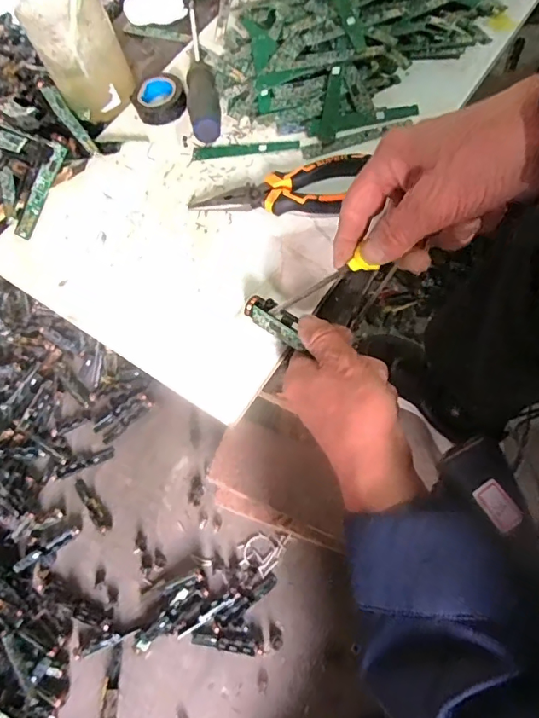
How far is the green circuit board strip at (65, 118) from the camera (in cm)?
48.3
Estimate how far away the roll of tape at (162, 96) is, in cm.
49.6
